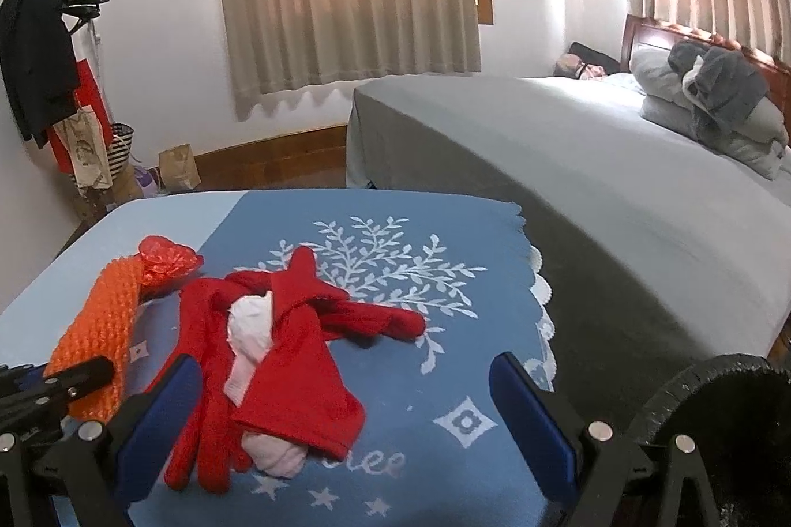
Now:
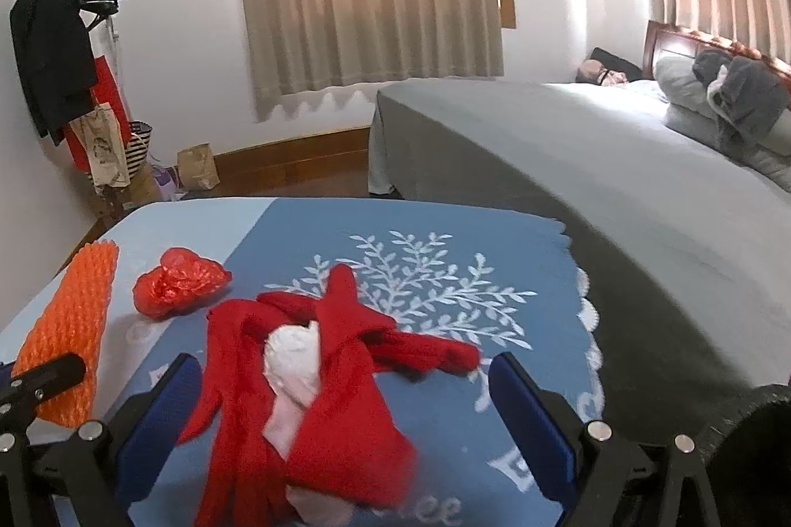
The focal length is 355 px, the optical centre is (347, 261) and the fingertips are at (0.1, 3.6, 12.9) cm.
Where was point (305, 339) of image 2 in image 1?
[261, 305]
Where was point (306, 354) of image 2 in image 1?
[261, 318]
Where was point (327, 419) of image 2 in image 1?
[277, 372]
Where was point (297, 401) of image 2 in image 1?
[252, 358]
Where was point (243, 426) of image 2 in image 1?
[208, 387]
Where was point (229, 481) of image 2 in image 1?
[195, 436]
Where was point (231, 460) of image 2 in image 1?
[198, 418]
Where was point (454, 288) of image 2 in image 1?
[408, 265]
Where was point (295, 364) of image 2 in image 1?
[251, 327]
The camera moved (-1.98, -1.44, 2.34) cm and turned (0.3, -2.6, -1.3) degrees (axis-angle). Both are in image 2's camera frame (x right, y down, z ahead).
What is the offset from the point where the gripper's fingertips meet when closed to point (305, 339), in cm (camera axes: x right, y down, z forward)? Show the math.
In image 1: (261, 305)
Lens distortion: small
Corrected for the turn = (261, 305) rotated by (-0.3, 2.6, 1.3) degrees = (277, 305)
Shift in y = 305 − 339 = -34 px
Pixels from centre = 305 − 261 = 44 px
Depth = (focal length × move down − pixels from centre × move ahead) ÷ shift = (355 × (-1.44) − 44 × 2.34) ÷ (-34) = (-511.2 − 102.96) ÷ (-34) = -614.16 ÷ (-34) = 18.1 cm
Right of the camera = (x − centre x) × depth ÷ focal length = (305 − 347) × 18.1 ÷ 355 = -2.1 cm
Down from the camera = (y − centre y) × depth ÷ focal length = (339 − 261) × 18.1 ÷ 355 = 4.0 cm
From the fingertips = (right, down, depth) − fingertips = (-2.1, 4.0, 18.1) − (0.1, 3.6, 12.9) = (-2.2, 0.4, 5.2) cm
Between the fingers? no
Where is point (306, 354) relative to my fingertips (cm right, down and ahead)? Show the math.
In image 1: (261, 318)
Lens distortion: small
Corrected for the turn = (261, 318) rotated by (-0.3, 2.6, 1.3) degrees = (277, 318)
Shift in y = 318 − 354 = -36 px
Pixels from centre = 318 − 261 = 57 px
Depth = (focal length × move down − pixels from centre × move ahead) ÷ shift = (355 × (-1.44) − 57 × 2.34) ÷ (-36) = (-511.2 − 133.38) ÷ (-36) = -644.58 ÷ (-36) = 17.9 cm
Right of the camera ≈ -2.1 cm
Down from the camera ≈ 4.9 cm
From the fingertips = (right, down, depth) − fingertips = (-2.1, 4.9, 17.9) − (0.1, 3.6, 12.9) = (-2.2, 1.3, 5.0) cm
Between the fingers? no
